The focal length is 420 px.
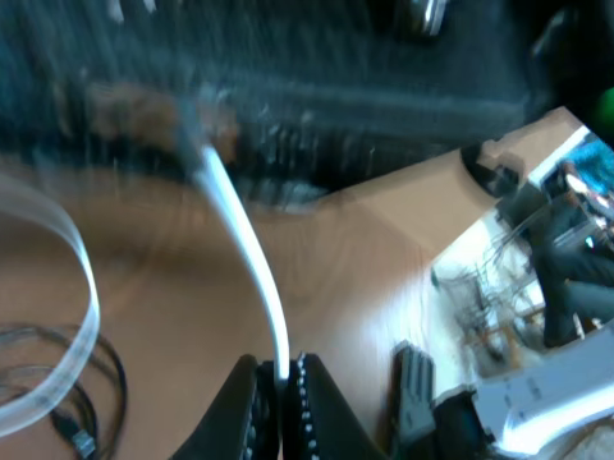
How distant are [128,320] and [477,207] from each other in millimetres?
752

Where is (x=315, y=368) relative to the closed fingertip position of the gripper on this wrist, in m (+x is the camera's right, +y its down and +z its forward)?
(0.009, -0.006, -0.012)

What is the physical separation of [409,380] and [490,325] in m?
2.208

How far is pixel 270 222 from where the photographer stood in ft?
2.491

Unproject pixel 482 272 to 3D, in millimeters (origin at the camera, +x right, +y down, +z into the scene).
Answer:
(1265, 310, 3084)

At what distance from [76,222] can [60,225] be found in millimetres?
20

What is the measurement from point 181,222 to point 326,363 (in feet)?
0.999

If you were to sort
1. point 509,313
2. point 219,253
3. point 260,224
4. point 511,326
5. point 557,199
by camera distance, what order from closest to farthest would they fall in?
1. point 219,253
2. point 260,224
3. point 511,326
4. point 509,313
5. point 557,199

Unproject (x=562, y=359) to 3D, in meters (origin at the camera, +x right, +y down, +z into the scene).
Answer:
(0.238, 0.122, 0.402)

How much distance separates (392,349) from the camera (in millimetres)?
700

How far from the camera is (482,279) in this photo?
3.037 meters

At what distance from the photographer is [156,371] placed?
0.456 meters

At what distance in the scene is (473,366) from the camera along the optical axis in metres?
2.396

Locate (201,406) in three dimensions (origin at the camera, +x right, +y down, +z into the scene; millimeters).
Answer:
(-119, 199, 457)

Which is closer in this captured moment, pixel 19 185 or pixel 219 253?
pixel 19 185

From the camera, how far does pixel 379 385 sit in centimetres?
62.8

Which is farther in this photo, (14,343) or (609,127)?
(14,343)

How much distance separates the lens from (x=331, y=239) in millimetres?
825

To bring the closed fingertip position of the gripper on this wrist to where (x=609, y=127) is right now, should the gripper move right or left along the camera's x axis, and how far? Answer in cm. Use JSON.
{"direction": "right", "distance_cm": 12.2}

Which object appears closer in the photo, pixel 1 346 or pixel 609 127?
pixel 609 127

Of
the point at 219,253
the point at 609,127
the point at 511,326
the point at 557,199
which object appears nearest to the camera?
the point at 609,127

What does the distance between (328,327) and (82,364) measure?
35.5 cm

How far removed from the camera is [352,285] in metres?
0.759

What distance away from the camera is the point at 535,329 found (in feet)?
7.163

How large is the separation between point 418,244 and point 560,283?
1025 mm

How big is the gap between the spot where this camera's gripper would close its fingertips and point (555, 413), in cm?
40.7

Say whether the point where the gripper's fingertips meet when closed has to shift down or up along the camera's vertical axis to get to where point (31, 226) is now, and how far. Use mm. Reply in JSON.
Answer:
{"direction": "up", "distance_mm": 38}
